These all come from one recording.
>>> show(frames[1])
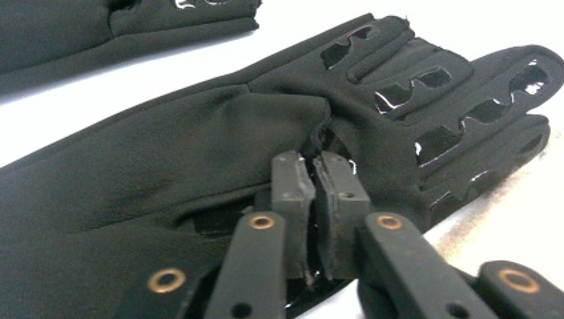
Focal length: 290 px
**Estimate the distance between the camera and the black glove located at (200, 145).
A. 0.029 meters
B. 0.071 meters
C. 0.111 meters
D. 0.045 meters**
C.

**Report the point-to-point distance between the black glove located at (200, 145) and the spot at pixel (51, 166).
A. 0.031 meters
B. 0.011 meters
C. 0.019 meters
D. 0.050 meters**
D.

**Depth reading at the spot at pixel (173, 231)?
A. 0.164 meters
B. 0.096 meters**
B.

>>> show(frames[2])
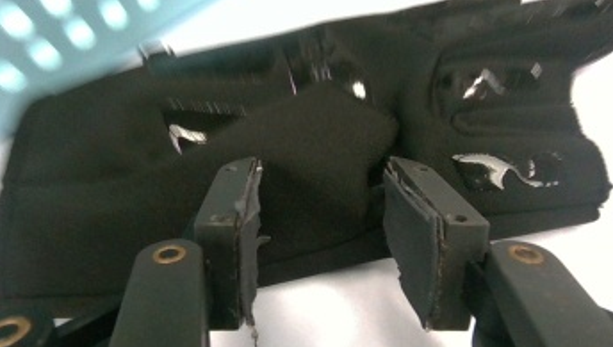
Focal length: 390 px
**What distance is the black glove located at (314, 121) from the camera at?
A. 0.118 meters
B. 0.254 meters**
A.

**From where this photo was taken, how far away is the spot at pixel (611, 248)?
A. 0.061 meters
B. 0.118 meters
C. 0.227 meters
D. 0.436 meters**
B.

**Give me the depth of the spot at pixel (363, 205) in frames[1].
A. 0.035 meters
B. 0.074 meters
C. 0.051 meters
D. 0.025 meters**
B.

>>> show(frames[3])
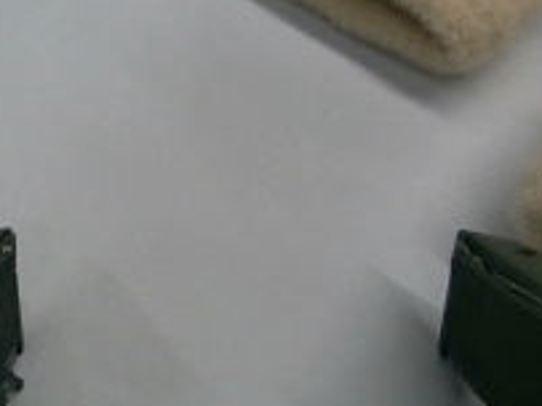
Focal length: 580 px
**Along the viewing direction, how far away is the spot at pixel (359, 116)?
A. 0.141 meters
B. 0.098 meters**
A.

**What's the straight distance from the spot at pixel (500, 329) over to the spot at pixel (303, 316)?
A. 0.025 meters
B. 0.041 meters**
B.

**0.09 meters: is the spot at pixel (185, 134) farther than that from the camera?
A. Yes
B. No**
A.

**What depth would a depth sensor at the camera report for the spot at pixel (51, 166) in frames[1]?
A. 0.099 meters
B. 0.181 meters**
A.

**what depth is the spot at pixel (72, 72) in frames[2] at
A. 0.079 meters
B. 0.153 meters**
B.

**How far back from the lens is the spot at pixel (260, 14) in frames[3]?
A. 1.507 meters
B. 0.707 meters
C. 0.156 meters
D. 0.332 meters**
C.

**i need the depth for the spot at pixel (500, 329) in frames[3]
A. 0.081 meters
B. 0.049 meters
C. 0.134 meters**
A.

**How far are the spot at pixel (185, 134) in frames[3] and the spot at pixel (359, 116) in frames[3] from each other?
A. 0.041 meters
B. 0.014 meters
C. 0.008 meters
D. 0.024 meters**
A.

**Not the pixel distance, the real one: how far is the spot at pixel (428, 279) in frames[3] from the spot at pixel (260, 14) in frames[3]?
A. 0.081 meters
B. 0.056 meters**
A.

